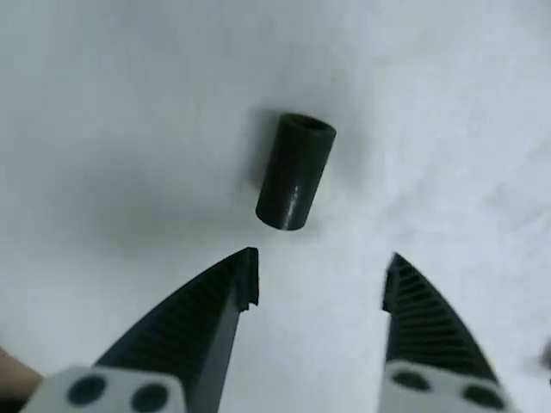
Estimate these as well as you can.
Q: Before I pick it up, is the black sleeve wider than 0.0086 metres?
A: yes
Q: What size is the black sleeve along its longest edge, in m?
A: 0.042 metres
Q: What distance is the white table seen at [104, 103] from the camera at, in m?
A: 0.142 metres
